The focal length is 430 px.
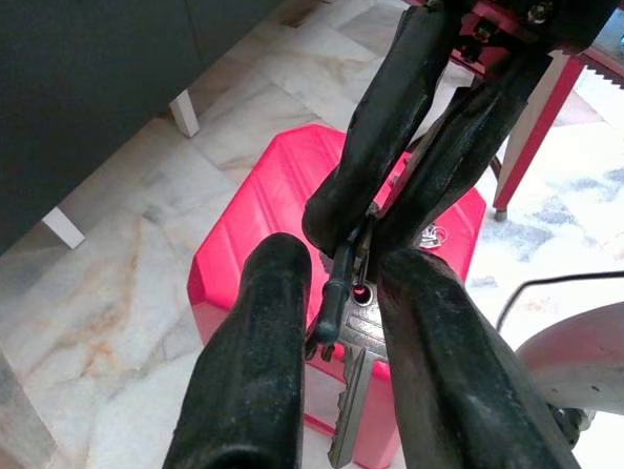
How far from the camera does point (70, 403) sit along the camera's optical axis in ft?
2.515

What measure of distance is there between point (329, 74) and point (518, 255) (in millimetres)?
706

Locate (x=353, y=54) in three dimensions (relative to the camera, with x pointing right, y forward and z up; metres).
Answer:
(0.123, 1.260, 0.533)

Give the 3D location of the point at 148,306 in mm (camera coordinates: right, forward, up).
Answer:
(-330, 860, -146)

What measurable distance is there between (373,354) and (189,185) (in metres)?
0.953

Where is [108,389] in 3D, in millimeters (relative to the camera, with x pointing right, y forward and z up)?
(-373, 779, -285)

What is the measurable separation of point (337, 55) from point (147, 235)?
0.756 meters

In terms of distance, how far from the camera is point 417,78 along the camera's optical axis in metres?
0.105

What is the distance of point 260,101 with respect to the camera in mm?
1155

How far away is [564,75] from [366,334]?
0.514m

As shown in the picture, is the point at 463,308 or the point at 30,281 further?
the point at 30,281

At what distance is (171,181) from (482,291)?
0.737m

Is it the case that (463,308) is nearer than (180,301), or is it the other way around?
(463,308)

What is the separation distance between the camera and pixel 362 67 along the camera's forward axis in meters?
1.229

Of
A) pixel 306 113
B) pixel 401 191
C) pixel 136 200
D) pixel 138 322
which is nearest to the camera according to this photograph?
pixel 401 191

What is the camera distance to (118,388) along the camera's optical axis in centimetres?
77.9

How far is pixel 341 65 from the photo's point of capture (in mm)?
1234

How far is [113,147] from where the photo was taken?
777 mm

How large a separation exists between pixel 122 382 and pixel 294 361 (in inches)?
33.11

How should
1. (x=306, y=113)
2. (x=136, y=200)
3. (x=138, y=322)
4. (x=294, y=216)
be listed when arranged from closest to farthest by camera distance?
(x=294, y=216) → (x=138, y=322) → (x=136, y=200) → (x=306, y=113)

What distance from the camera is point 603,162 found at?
1.054 metres

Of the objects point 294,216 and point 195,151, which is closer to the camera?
point 294,216

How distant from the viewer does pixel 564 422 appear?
368 mm
